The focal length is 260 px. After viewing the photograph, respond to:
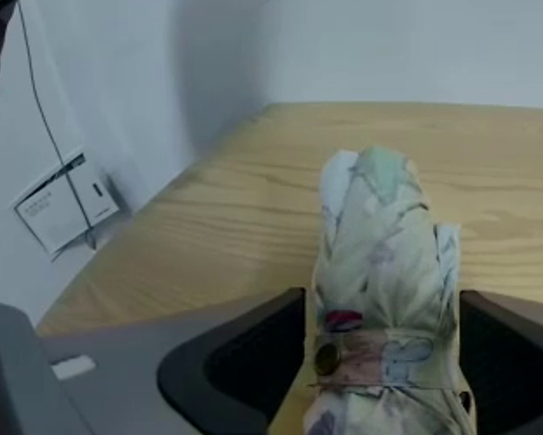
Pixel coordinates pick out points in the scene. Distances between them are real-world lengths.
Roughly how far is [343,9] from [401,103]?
179mm

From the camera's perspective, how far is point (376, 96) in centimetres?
38.5

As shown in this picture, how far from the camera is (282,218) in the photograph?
0.245m

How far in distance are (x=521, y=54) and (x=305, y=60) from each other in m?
0.357

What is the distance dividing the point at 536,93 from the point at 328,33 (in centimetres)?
35.7

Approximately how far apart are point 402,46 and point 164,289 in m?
0.420

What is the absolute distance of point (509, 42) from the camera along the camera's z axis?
205 mm

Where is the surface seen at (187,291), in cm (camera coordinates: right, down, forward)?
(-6.7, 5.8, 22.1)

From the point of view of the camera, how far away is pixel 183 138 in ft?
2.331

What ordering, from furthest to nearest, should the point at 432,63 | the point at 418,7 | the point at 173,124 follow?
the point at 173,124 > the point at 432,63 > the point at 418,7

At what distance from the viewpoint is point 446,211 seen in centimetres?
18.5

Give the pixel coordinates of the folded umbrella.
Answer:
[378, 284]

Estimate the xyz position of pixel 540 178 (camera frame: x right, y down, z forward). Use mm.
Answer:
(250, -27, 160)

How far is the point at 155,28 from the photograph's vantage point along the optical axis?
1.740ft

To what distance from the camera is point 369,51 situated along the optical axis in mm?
338

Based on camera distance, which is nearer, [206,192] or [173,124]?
[206,192]

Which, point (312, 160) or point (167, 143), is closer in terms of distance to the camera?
point (312, 160)

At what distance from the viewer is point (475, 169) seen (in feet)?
0.664
